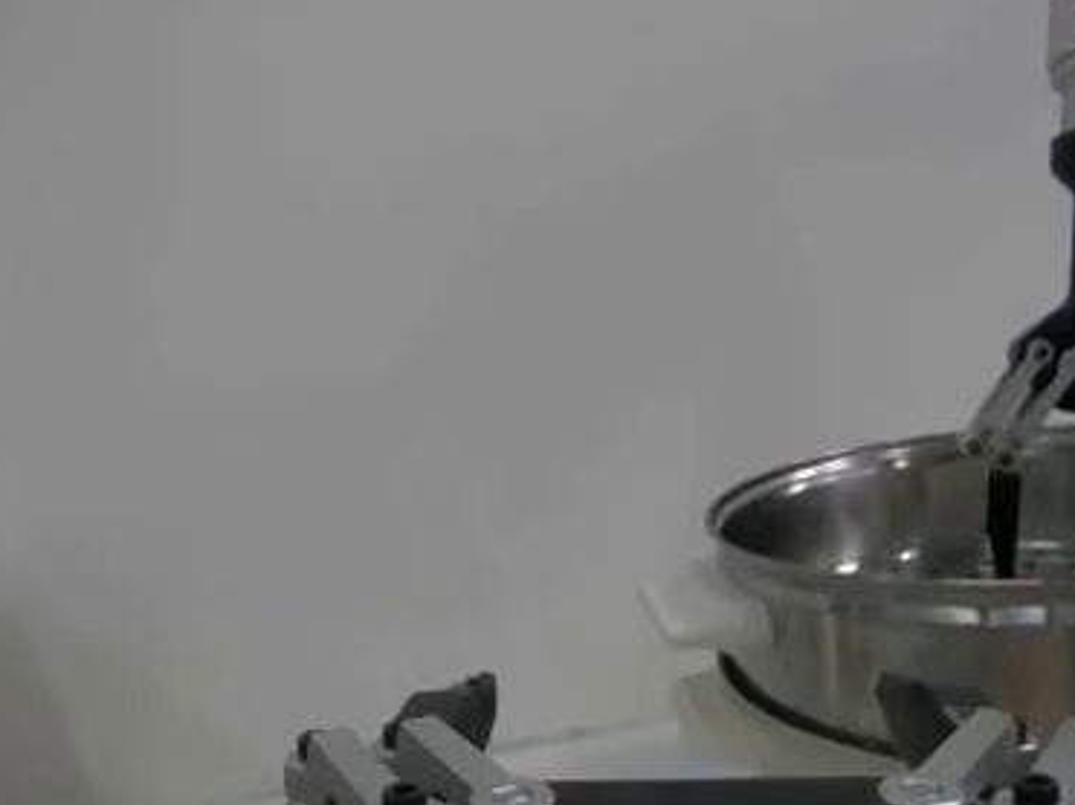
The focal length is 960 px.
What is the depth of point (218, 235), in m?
0.65
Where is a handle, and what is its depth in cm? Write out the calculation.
Location: (705, 618)
Opposite edges: (662, 634), (746, 595)
Apparent size = sqrt((746 - 662)^2 + (634 - 595)^2) = 93 px
True size ≈ 4.1 cm
Distance = focal length * true size / apparent size = 960 * 4.1 / 93 = 42.3 cm
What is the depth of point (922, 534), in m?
0.57
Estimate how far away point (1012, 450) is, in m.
0.38
